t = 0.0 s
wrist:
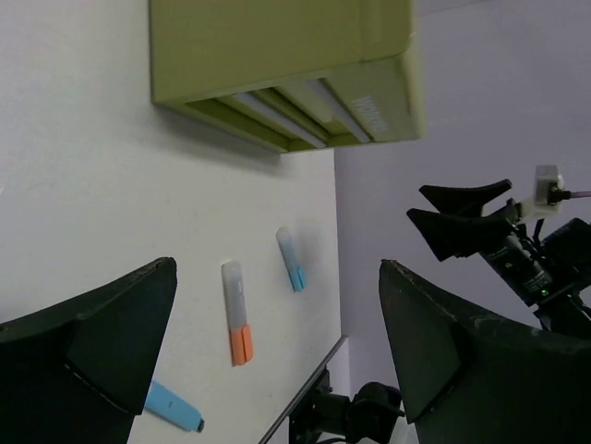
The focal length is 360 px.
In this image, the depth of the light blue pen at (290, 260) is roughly 56 cm.
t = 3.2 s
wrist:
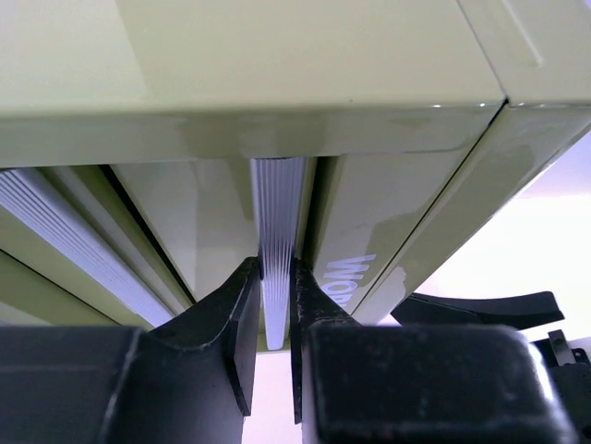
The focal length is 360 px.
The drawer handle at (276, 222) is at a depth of 11 cm.
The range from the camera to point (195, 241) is 13 cm.
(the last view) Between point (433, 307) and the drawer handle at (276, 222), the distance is 20 cm.
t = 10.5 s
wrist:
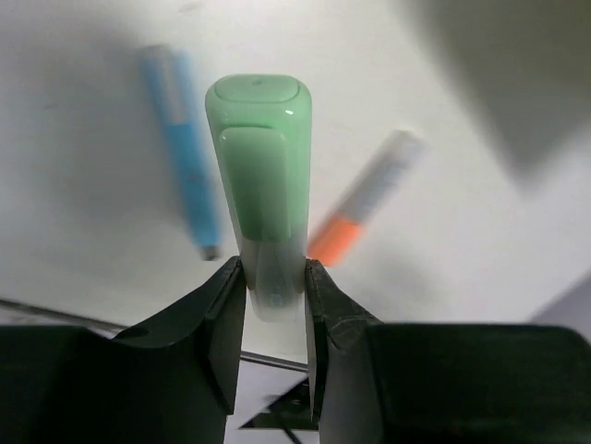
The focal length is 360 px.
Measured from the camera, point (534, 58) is 26 cm away.
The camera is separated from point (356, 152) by 25 cm.
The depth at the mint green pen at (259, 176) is 10 cm.
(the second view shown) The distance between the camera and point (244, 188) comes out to 10 cm.
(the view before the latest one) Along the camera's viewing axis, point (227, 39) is 7 cm out.
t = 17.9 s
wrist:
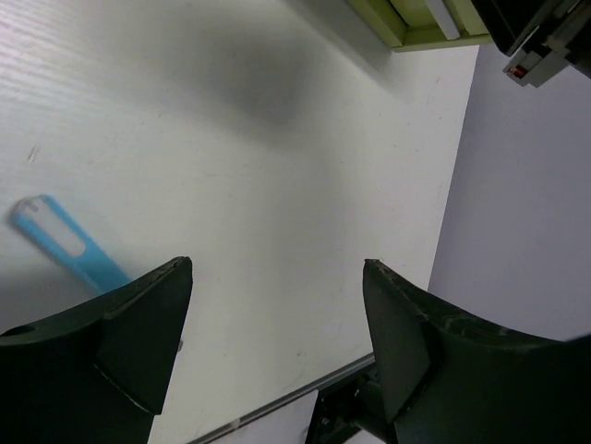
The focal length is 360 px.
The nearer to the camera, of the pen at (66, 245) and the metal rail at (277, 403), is the pen.
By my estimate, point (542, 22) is 18 cm from the camera.
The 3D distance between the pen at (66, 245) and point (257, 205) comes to 14 cm.
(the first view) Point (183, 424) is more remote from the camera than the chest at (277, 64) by 6 cm.
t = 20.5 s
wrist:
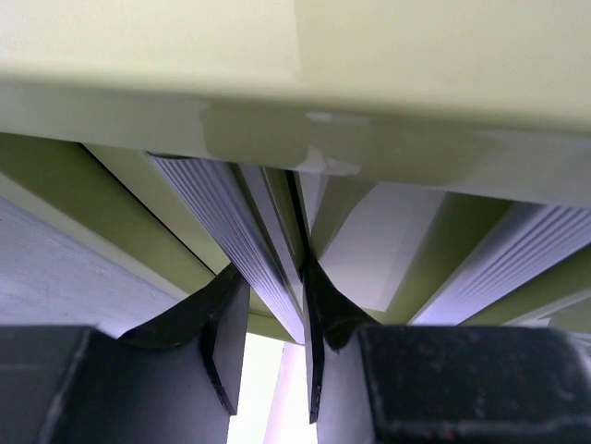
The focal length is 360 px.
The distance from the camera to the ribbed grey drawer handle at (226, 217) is 8 cm.
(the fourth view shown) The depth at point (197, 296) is 26 cm.
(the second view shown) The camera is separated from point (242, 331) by 9 cm.
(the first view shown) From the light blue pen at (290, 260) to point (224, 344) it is 19 cm.
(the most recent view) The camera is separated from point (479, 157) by 4 cm.
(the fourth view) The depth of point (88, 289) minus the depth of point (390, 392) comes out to 9 cm.
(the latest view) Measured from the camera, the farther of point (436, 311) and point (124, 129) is point (436, 311).
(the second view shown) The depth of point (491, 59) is 7 cm.
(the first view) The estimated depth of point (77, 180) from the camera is 24 cm.
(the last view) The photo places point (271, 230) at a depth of 9 cm.
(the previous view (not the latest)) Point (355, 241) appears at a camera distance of 42 cm.
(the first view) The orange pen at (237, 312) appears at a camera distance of 40 cm.
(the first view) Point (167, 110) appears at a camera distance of 32 cm.
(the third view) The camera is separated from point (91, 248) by 22 cm.
